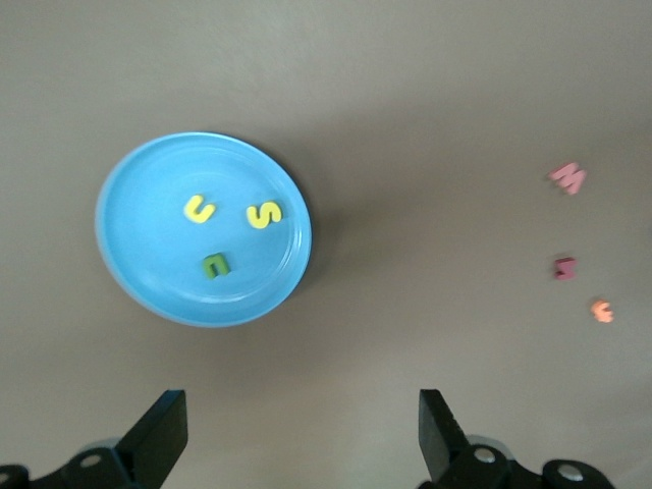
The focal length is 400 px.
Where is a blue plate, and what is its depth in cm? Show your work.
Position in the image: (202, 221)
Edges: (96, 229), (310, 229)
Size in pixels = 310 - 96 = 214 px
Real size ≈ 19.8 cm
Depth = focal length * real size / size in pixels = 400 * 19.8 / 214 = 37.0 cm
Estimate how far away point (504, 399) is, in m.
0.52
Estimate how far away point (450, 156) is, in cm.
39.5
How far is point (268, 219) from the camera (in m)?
0.39
